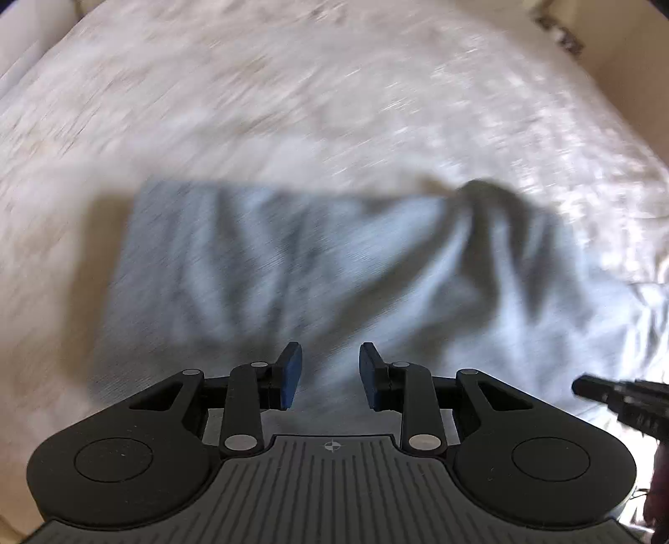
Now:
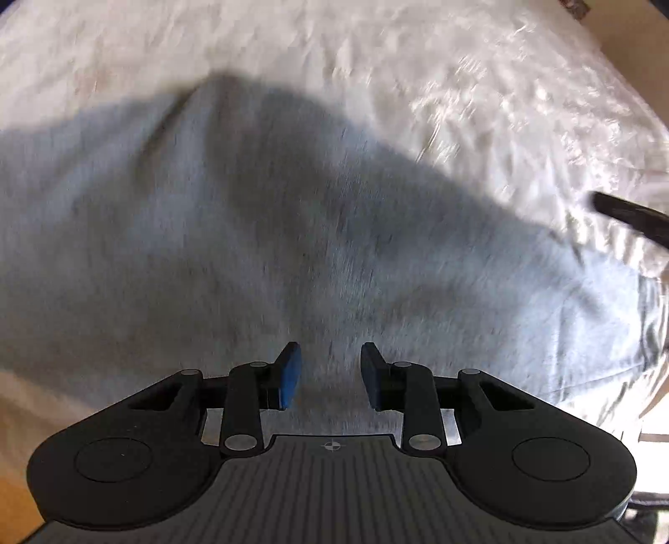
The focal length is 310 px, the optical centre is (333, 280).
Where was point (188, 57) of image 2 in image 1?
[435, 151]
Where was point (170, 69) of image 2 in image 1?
[429, 159]
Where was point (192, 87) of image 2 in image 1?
[459, 185]
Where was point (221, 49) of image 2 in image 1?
[454, 148]
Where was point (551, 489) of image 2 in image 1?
on the gripper
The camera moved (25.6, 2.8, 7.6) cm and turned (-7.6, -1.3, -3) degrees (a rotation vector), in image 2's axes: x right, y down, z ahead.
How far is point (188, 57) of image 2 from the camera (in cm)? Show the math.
In image 1: (435, 151)
Lens distortion: too large to triangulate
Depth by eye: about 20.4 cm
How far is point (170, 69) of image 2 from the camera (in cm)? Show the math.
In image 1: (429, 159)
Lens distortion: too large to triangulate
Depth by eye: about 19.7 cm
